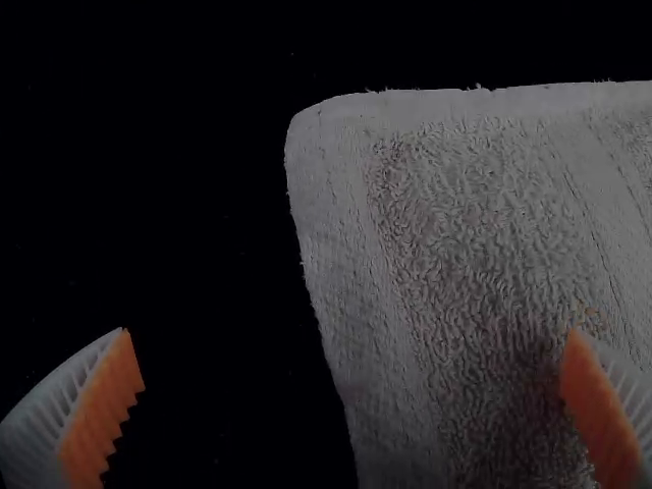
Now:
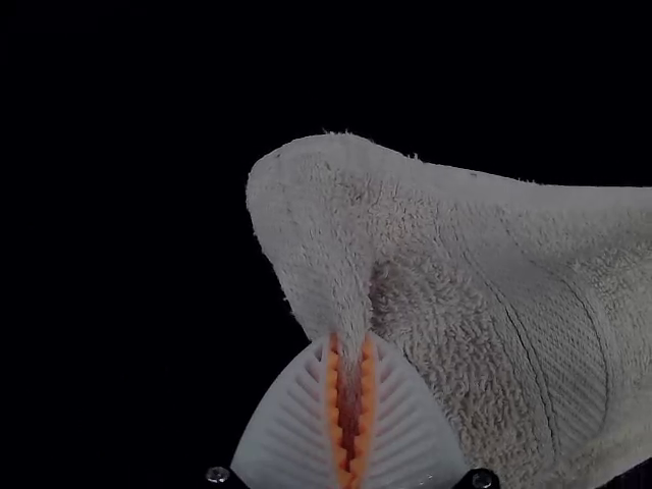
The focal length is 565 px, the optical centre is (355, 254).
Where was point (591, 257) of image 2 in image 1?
out of view
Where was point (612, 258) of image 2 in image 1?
out of view
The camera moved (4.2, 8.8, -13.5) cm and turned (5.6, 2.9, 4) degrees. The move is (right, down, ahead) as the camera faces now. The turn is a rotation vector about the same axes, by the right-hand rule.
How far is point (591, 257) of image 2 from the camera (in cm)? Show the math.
Same point in image 1: out of view, so can't triangulate
Depth ≈ 16.6 cm
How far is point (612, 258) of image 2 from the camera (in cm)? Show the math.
Same point in image 1: out of view, so can't triangulate
Depth ≈ 16.7 cm
